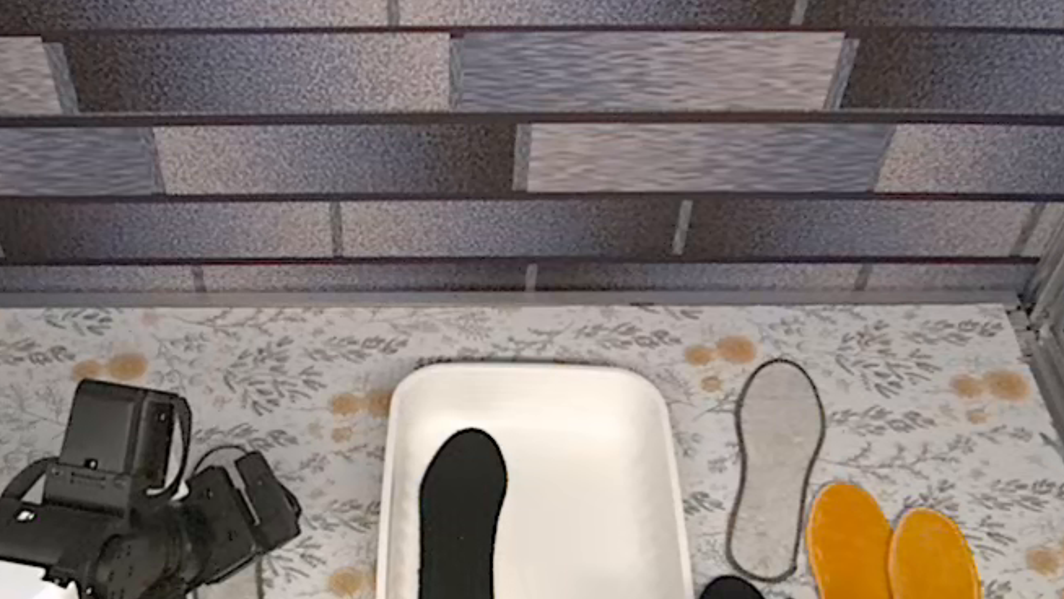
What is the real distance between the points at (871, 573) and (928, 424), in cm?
20.3
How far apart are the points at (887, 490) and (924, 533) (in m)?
0.054
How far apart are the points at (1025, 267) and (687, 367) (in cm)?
39.6
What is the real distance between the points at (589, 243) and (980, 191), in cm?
39.0
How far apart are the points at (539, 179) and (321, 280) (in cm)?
26.0
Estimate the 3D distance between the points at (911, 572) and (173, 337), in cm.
73.4
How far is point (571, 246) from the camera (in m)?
1.236
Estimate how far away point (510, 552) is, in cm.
103.8
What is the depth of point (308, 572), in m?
1.029
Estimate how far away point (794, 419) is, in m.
1.138
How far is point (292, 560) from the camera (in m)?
1.039
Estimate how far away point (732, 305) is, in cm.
124.0
